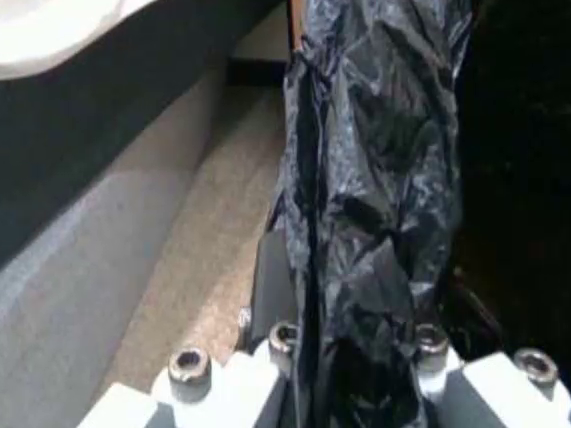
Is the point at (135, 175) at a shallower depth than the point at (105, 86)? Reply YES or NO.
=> NO
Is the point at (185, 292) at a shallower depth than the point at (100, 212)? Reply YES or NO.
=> NO
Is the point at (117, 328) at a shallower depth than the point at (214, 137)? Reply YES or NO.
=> YES
